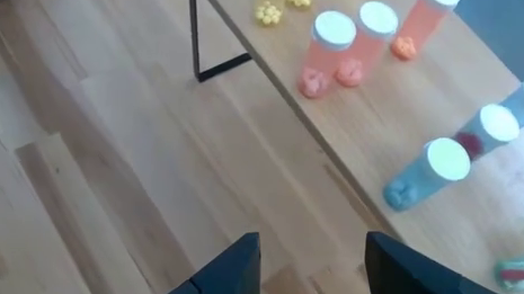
End to end, the pink medicine bottle at (334,27) spans about 62 millimeters.
To grasp the pink medicine bottle at (334,27), the gripper must open about 23 millimeters.
The camera sees the pink medicine bottle at (334,27) at a depth of 223 millimeters.
